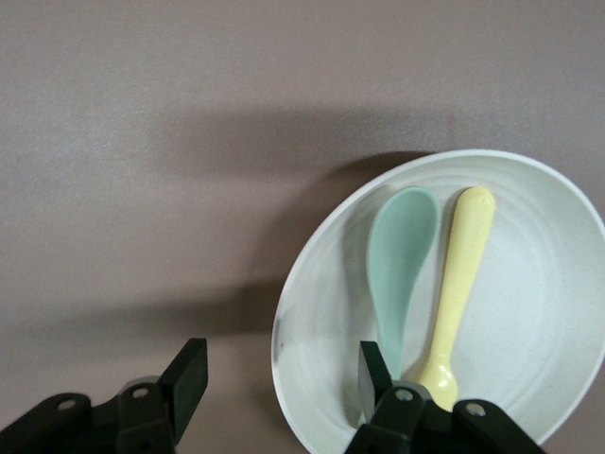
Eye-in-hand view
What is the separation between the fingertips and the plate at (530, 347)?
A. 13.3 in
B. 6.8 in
B. 6.8 in
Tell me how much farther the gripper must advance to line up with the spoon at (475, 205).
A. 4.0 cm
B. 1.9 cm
A. 4.0 cm
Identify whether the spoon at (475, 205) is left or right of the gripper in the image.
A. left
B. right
B. right
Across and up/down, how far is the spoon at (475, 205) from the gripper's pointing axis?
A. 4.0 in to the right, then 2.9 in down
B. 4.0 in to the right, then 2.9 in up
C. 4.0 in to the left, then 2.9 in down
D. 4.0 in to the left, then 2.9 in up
B. 4.0 in to the right, then 2.9 in up
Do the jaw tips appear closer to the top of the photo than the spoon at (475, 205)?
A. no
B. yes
A. no
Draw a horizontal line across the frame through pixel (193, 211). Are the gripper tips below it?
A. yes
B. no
A. yes
